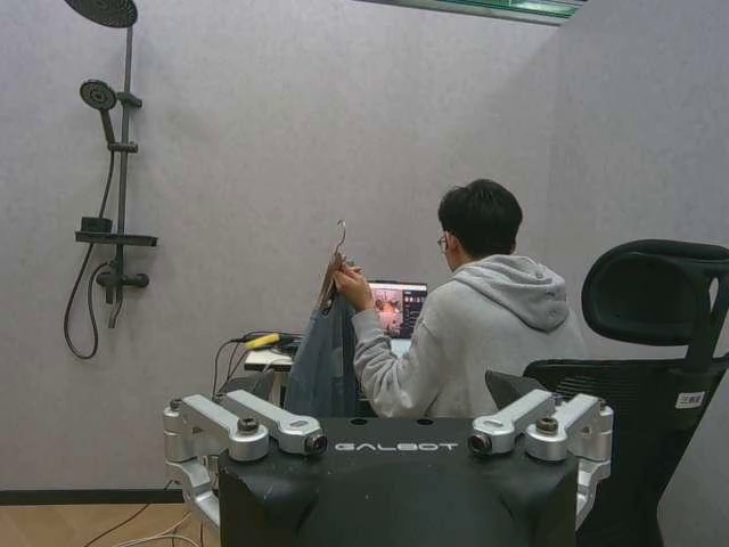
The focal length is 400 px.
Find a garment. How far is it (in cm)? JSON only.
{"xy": [502, 316], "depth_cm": 81.4}
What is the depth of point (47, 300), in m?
1.60
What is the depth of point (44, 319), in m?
1.60
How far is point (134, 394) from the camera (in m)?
1.66
